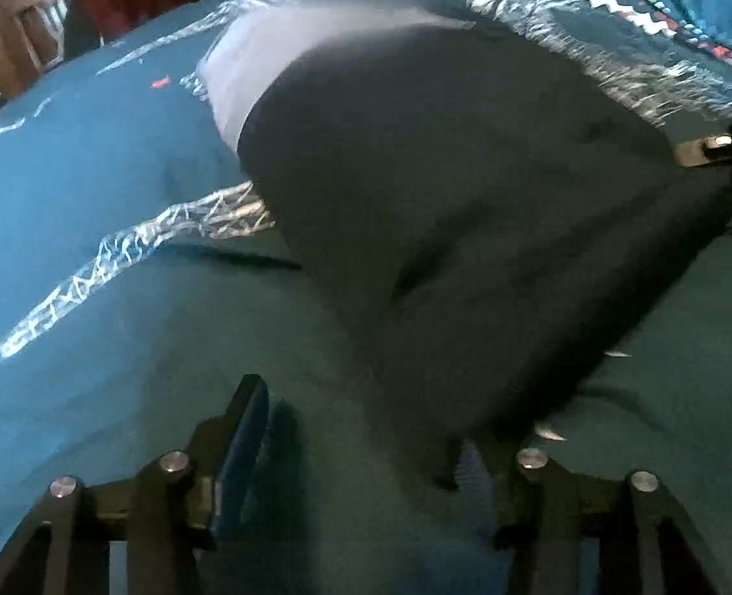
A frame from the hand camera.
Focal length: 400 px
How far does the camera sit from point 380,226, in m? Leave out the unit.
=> 0.140
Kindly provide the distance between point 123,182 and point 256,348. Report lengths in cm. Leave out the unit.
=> 18.1
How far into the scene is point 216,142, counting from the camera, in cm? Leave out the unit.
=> 24.0
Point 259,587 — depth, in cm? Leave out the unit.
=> 9.2
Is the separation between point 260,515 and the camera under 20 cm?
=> yes
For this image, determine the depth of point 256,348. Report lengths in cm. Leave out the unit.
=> 14.2
